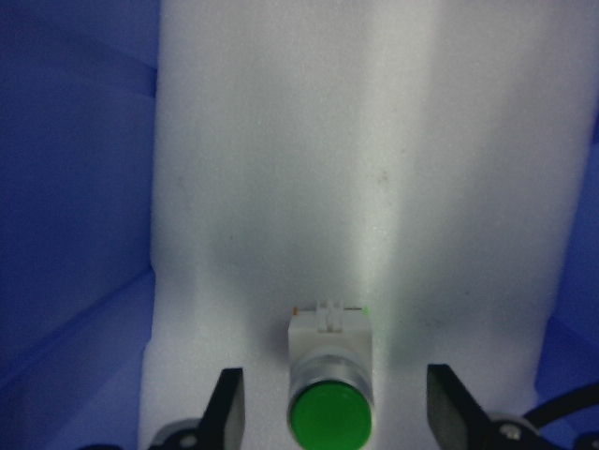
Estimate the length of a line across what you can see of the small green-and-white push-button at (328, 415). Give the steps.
Real size ≈ 2.8 cm
Opposite edges: (289, 415), (370, 415)
Size in the image = 370 - 289 = 81 px
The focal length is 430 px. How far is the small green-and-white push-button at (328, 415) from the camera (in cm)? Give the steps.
Depth = focal length × real size / size in the image = 430 × 2.8 / 81 = 14.9 cm
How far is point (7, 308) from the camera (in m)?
0.11
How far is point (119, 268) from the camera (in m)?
0.17
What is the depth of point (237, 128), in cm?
19.9
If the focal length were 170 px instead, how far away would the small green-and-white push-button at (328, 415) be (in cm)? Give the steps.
Depth = focal length × real size / size in the image = 170 × 2.8 / 81 = 5.9 cm
